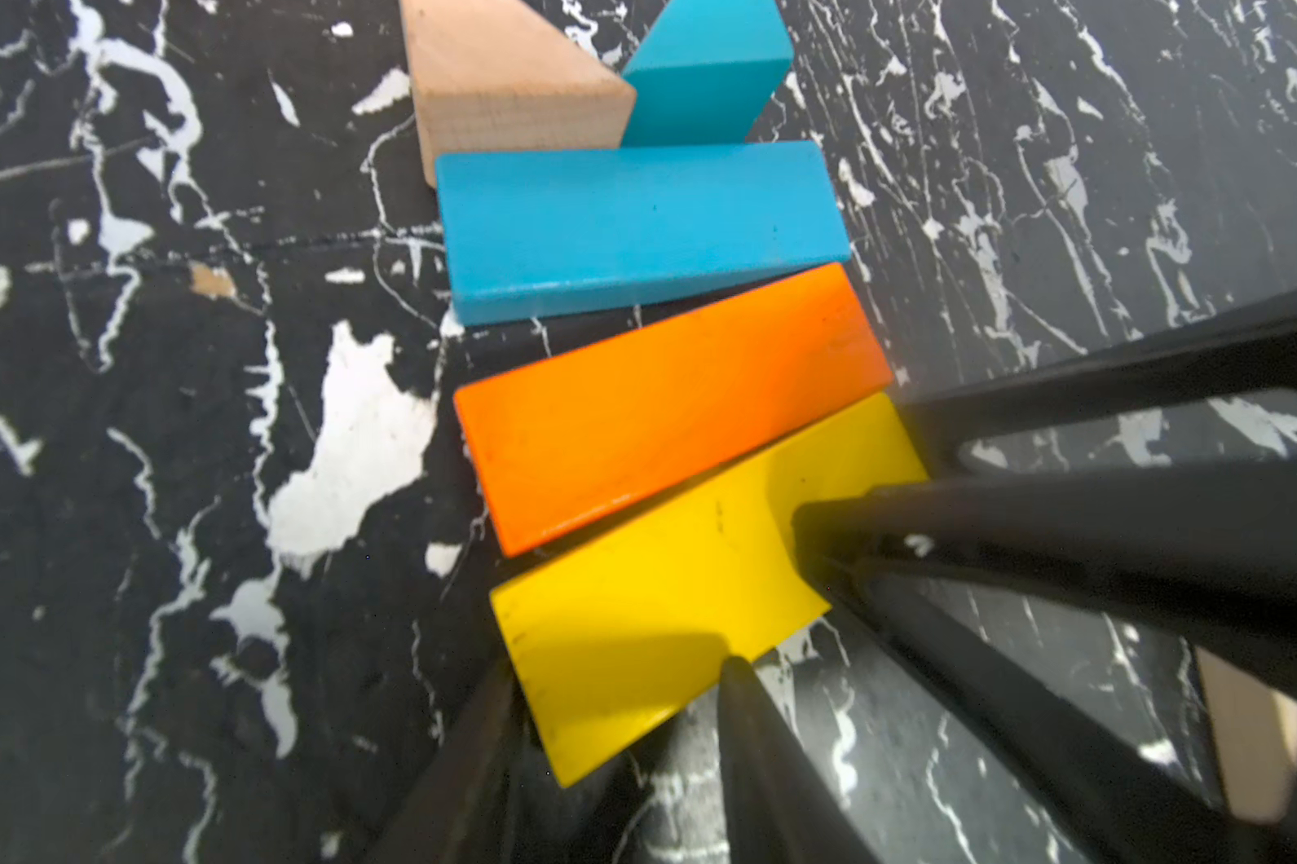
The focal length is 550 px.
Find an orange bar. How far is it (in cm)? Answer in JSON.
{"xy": [588, 429], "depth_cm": 9.1}
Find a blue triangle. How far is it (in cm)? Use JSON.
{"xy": [708, 66], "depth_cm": 10.6}
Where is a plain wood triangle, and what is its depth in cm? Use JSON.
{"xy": [513, 90], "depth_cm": 9.8}
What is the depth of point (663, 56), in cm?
10.5
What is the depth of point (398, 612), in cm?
9.7
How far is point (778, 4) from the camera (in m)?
0.160
